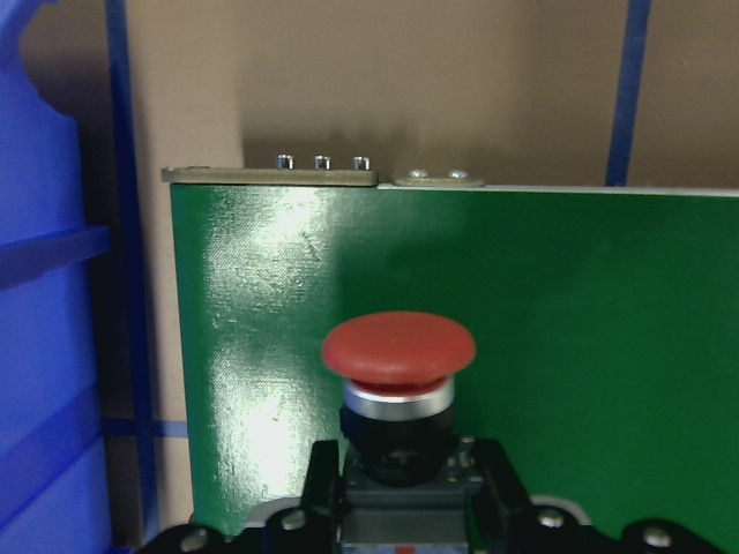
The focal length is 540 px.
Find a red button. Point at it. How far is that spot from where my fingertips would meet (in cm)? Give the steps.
Where the fingertips would meet: pixel (414, 471), depth ≈ 16.0 cm
Red button: pixel (386, 349), depth ≈ 13.8 cm
Ahead = object depth - fingertip depth = 13.8 - 16.0 = -2.2 cm
Right of the fingertips ≈ -0.9 cm
Down from the fingertips ≈ -3.9 cm
Distance = sqrt(ahead^2 + right^2 + down^2) = sqrt((-2.2)^2 + (-0.9)^2 + (-3.9)^2) = 4.6 cm
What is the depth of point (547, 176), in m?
0.258
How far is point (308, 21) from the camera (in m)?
0.248
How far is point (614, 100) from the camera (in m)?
0.250
